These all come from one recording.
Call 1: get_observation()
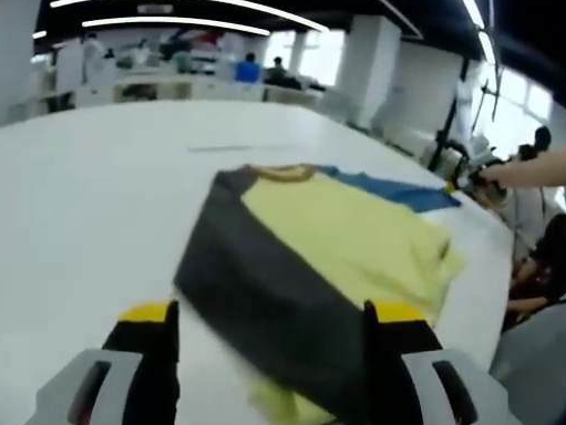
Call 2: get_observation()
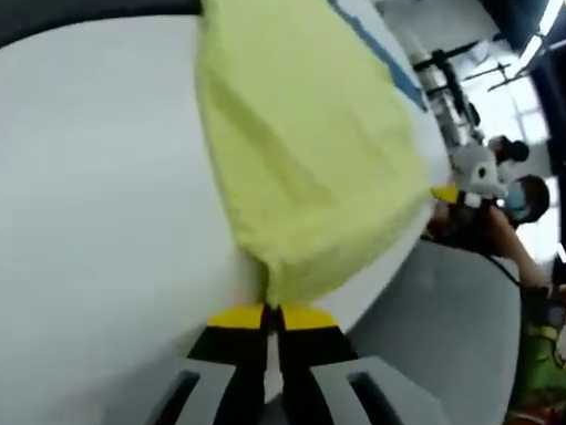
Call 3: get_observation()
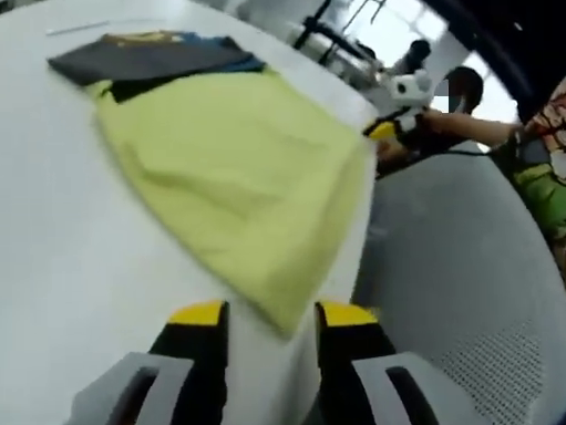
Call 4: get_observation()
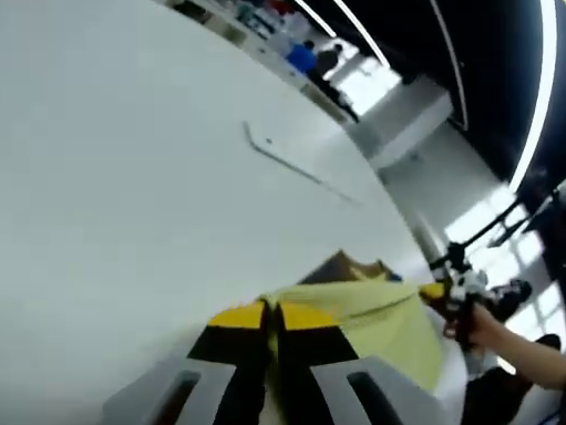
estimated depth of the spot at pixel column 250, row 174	21 centimetres
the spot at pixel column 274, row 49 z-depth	219 centimetres
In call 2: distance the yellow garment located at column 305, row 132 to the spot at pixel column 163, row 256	12 centimetres
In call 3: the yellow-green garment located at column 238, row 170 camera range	19 centimetres
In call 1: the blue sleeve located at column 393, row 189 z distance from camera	46 centimetres
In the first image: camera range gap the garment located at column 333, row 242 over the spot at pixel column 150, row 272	9 centimetres
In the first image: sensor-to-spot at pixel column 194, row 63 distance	441 centimetres
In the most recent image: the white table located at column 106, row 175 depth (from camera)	10 centimetres
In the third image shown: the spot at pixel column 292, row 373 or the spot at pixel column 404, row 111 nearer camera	the spot at pixel column 292, row 373
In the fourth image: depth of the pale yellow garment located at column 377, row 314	20 centimetres
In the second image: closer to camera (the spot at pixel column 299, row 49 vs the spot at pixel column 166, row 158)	the spot at pixel column 166, row 158
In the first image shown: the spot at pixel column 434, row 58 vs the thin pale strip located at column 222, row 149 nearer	the thin pale strip located at column 222, row 149
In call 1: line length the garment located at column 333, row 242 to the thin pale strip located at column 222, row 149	30 centimetres
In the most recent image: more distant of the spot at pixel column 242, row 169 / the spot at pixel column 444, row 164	the spot at pixel column 444, row 164
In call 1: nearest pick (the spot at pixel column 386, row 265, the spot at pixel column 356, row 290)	the spot at pixel column 356, row 290
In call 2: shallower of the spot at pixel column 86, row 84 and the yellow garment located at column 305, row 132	the spot at pixel column 86, row 84
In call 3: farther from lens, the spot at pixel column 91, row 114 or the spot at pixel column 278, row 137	the spot at pixel column 278, row 137
